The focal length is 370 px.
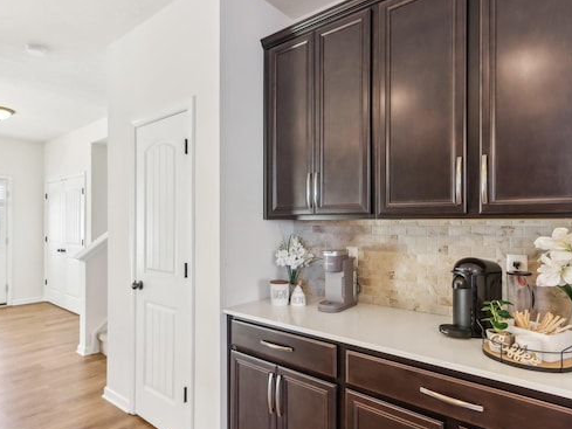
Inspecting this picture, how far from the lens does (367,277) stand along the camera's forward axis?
2.22 m

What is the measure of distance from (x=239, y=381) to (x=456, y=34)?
1.94m

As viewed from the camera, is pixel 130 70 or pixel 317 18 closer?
pixel 317 18

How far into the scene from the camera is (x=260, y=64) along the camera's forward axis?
2.29 meters

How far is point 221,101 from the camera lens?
80.5 inches

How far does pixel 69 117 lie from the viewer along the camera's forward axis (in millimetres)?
4772

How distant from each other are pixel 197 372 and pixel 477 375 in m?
1.50

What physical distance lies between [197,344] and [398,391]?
3.91ft

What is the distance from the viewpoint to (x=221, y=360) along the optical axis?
202 cm

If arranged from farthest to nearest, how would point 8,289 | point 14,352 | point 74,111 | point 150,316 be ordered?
1. point 8,289
2. point 74,111
3. point 14,352
4. point 150,316

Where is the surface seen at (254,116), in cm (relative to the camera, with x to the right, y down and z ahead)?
(-20, -59, 225)

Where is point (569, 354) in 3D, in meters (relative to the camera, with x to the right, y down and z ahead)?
(0.95, 0.47, 1.28)

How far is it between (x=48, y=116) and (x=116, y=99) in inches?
102

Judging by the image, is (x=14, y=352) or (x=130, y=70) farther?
(x=14, y=352)

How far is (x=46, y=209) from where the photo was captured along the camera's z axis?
6117 millimetres

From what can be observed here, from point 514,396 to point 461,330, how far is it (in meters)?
0.39

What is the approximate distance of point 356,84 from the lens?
1.92m

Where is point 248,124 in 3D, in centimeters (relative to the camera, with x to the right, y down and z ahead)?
(-23, -53, 221)

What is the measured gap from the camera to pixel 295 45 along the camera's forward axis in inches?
85.1

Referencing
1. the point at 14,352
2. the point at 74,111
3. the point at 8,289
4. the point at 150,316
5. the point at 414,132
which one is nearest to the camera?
the point at 414,132

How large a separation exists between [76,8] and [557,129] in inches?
107

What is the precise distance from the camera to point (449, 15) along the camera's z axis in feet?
5.40
